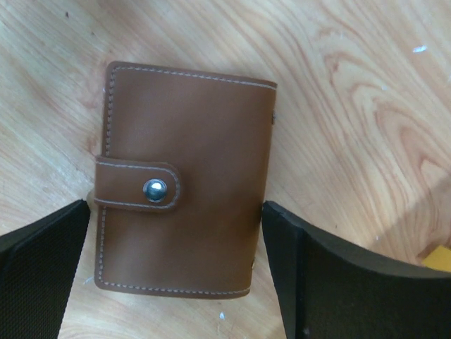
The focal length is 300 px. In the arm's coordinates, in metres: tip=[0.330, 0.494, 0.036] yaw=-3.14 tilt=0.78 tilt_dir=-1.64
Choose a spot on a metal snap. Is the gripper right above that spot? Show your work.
Metal snap: pixel (155, 189)
Where the gripper would land: (174, 207)
Gap right in the image ≈ -0.009 m
Gap up in the image ≈ 0.012 m
Image right, in the arm's axes = (cos(yaw), sin(yaw)) = (cos(-3.14), sin(-3.14)) = (-1.000, -0.002)
Image up, in the arm's axes = (-sin(yaw), cos(yaw)) = (0.002, -1.000)
Move = gap right × image right + gap up × image up = -0.009 × (-1.000, -0.002) + 0.012 × (0.002, -1.000) = (0.009, -0.012) m
Target = tip + move = (0.330, 0.494) + (0.009, -0.012) = (0.339, 0.482) m
Length of the move = √(0.009² + (-0.012)²) = 0.015 m
Lined up (within 0.02 m)? 0.015 < 0.02, so yes
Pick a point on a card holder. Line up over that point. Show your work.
Card holder: pixel (183, 177)
Where the gripper would land: (174, 207)
Gap right in the image ≈ 0.003 m
Gap up in the image ≈ 0.017 m
Image right, in the arm's axes = (cos(yaw), sin(yaw)) = (cos(-3.14), sin(-3.14)) = (-1.000, -0.002)
Image up, in the arm's axes = (-sin(yaw), cos(yaw)) = (0.002, -1.000)
Move = gap right × image right + gap up × image up = 0.003 × (-1.000, -0.002) + 0.017 × (0.002, -1.000) = (-0.003, -0.017) m
Target = tip + move = (0.330, 0.494) + (-0.003, -0.017) = (0.327, 0.477) m
Length of the move = √((-0.003)² + (-0.017)²) = 0.017 m
Lined up before moving (within 0.02 m)? 0.017 < 0.02, so yes
